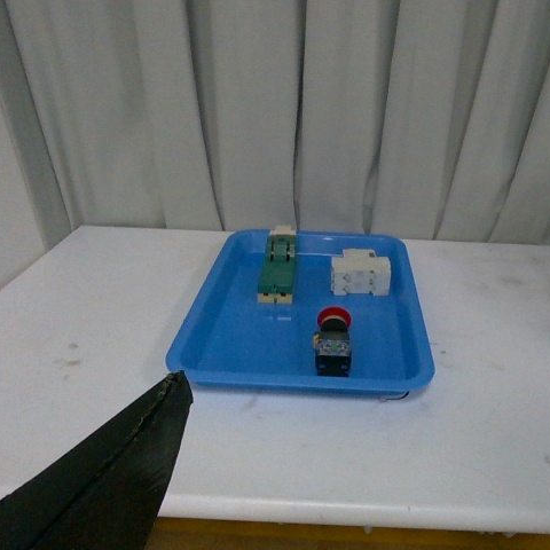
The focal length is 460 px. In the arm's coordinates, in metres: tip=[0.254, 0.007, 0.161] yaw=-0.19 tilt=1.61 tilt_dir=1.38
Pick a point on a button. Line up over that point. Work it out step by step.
Button: pixel (332, 339)
Spot straight below the gripper: below the image
Error right in the image ≈ 0.005 m
Error up in the image ≈ 0.306 m
Image right, in the arm's axes = (cos(yaw), sin(yaw)) = (cos(-0.19), sin(-0.19)) = (0.982, -0.189)
Image up, in the arm's axes = (-sin(yaw), cos(yaw)) = (0.189, 0.982)
Move = error right · image right + error up · image up = 0.005 · (0.982, -0.189) + 0.306 · (0.189, 0.982) = (0.063, 0.300) m
New position = tip + move = (0.254, 0.007) + (0.063, 0.300) = (0.317, 0.307) m
Length of the move = √(0.063² + 0.300²) = 0.307 m
Lined up to begin with (within 0.02 m)? 0.307 ≥ 0.02, so no
